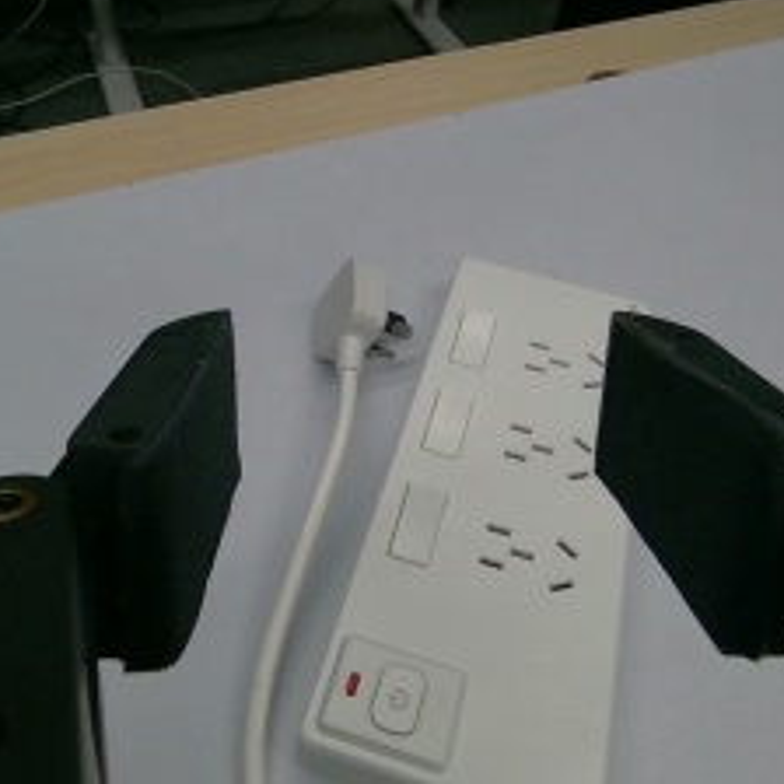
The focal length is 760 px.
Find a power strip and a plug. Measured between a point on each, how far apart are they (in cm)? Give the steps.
Power strip: at (470, 659), depth ≈ 23.0 cm
Plug: at (358, 323), depth ≈ 30.6 cm
Difference across the image ≈ 11.2 cm
Depth difference = 30.6 − 23.0 = 7.6 cm
Total distance = √(difference across the image² + depth difference²) = √(11.2² + 7.6²) = 13.5 cm
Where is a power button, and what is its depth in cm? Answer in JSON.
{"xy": [400, 687], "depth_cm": 22.1}
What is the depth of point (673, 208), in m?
0.416
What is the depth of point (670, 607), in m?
0.269
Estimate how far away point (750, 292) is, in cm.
37.7
